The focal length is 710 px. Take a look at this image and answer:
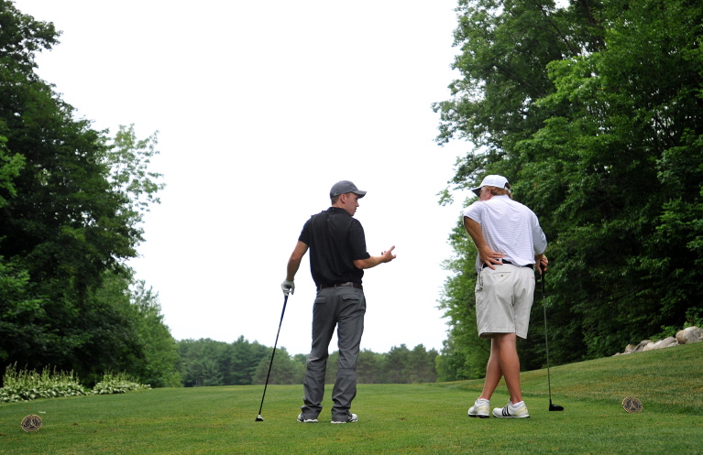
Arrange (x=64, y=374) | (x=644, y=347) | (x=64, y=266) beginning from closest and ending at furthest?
(x=644, y=347) < (x=64, y=374) < (x=64, y=266)

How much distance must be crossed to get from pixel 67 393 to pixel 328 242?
14519 mm

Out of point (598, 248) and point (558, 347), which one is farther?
point (558, 347)

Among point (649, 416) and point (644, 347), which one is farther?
point (644, 347)

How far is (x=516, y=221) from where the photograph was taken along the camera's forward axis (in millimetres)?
6274

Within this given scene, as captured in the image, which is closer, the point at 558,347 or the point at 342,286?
the point at 342,286

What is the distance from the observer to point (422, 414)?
6951mm

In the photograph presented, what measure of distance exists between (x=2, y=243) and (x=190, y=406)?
23.9 meters

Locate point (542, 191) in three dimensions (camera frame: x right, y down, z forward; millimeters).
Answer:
(6629, -1247, 24522)

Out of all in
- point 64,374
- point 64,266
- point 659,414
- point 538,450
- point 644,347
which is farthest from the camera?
point 64,266

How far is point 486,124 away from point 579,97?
23.4ft

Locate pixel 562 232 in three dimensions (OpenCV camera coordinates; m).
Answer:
(7.99, 0.17, 26.77)

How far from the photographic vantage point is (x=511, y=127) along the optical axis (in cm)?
2920

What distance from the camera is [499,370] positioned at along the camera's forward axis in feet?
20.6

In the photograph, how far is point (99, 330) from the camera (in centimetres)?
3054

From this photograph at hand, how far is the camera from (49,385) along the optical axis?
738 inches

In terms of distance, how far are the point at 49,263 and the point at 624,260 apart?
22284 millimetres

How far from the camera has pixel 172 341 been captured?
69.0m

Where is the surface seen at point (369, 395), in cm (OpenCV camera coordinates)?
(30, 278, 1179)

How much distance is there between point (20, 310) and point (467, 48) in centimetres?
1916

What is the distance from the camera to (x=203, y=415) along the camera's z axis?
7949 millimetres

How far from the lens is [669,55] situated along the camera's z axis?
70.4 ft

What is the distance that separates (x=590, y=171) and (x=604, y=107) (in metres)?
2.50
